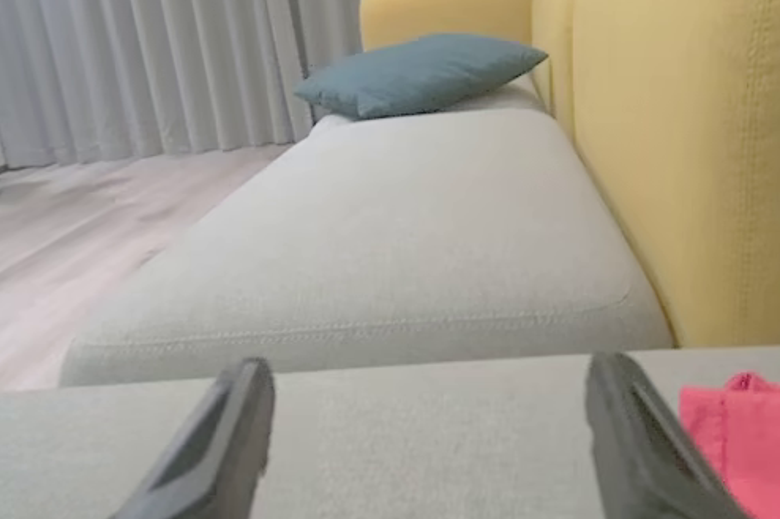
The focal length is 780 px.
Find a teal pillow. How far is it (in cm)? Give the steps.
Position in the image: (400, 79)
Opposite edges: (312, 104), (530, 47)
Span in the image = sqrt((530 - 312)^2 + (104 - 47)^2) = 225 px
Physical span ≈ 52.5 cm
Distance from the camera = focal length * physical span / span in the image = 780 * 52.5 / 225 = 182.0 cm
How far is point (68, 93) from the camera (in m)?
3.860
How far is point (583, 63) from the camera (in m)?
1.345
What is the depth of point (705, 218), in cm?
60.2
